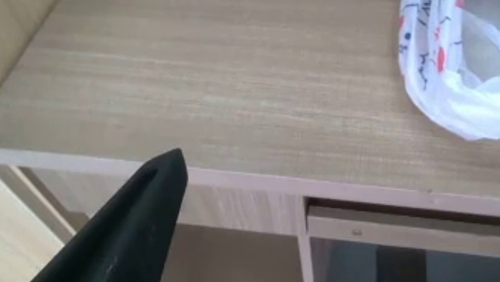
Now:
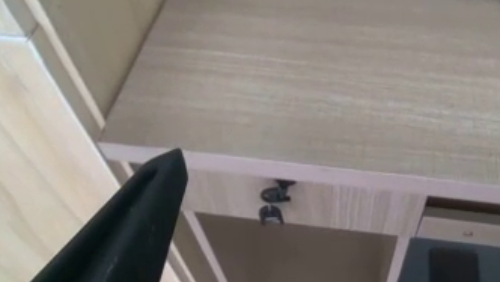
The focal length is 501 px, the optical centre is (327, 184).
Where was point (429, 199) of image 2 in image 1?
[307, 199]
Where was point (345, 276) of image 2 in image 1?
[285, 276]
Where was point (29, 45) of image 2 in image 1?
out of view
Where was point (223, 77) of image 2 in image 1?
[101, 79]
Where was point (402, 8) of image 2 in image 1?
[293, 7]
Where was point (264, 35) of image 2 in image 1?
[149, 36]
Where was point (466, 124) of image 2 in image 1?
[336, 122]
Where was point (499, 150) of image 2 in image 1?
[366, 148]
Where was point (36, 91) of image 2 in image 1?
out of view
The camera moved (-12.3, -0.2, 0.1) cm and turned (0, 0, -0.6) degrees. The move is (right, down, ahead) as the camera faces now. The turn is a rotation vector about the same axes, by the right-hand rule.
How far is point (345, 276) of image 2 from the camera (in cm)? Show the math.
Same point in image 1: (285, 276)
Lens distortion: small
Without the rotation = (285, 276) rotated by (0, 0, 0.6) degrees = (284, 276)
Shift in x = 284 - 345 = -61 px
Pixels from centre = 284 - 327 = -43 px
Depth = (focal length · move right - pixels from centre · move ahead) / shift = (501 · (-12.3) - (-43) · 0.1) / (-61) = (-6162.3 - (-4.3)) / (-61) = -6158 / (-61) = 101.0 cm
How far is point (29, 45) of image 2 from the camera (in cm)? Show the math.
Same point in image 1: out of view, so can't triangulate
Depth ≈ 38.1 cm
